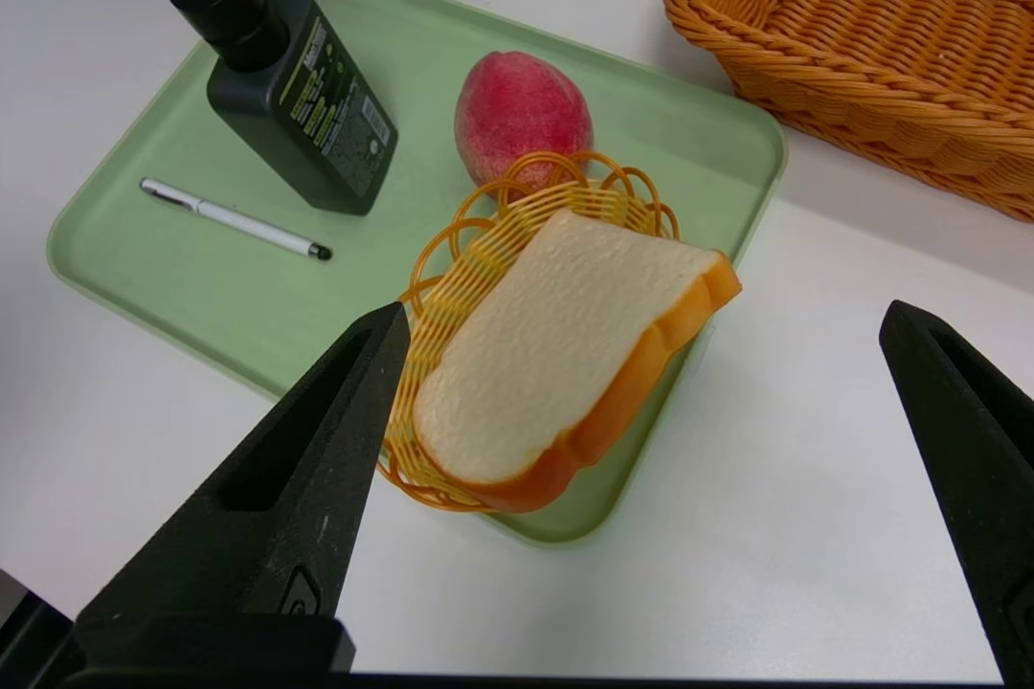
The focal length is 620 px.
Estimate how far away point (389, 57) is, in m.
0.40
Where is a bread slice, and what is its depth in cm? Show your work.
Pixel: (607, 295)
Edges: (457, 483), (657, 238)
Size in the image = √((657 - 457)² + (483 - 238)²) = 316 px
True size ≈ 12.8 cm
Distance from the camera = focal length · true size / size in the image = 620 · 12.8 / 316 = 25.1 cm
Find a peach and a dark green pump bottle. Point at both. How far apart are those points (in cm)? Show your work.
Peach: at (522, 108), depth ≈ 29.5 cm
Dark green pump bottle: at (292, 97), depth ≈ 28.2 cm
Gap in the image plane ≈ 10.4 cm
Depth gap = 29.5 - 28.2 = 1.3 cm
Total distance = √(gap in the image plane² + depth gap²) = √(10.4² + 1.3²) = 10.5 cm
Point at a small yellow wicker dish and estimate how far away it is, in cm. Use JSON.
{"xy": [441, 300], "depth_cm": 29.8}
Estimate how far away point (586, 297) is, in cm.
26.2
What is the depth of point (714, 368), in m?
0.32
